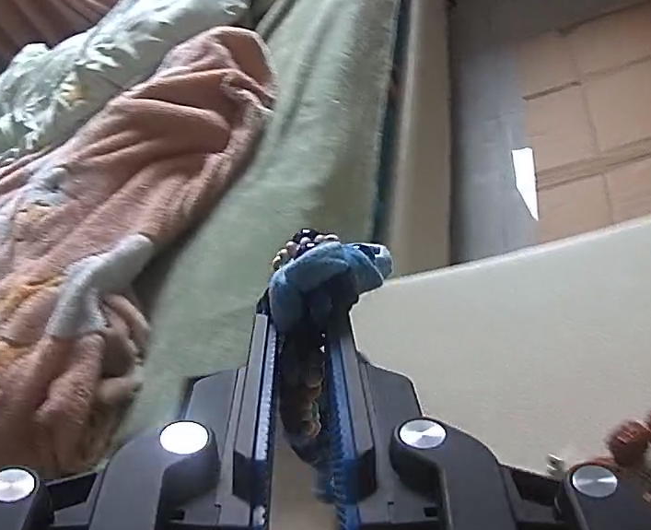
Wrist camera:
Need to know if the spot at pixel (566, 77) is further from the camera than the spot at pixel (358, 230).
Yes
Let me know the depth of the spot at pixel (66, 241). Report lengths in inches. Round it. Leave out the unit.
19
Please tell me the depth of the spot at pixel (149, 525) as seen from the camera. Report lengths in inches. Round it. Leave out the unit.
3
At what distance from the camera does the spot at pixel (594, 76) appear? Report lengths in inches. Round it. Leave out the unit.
41
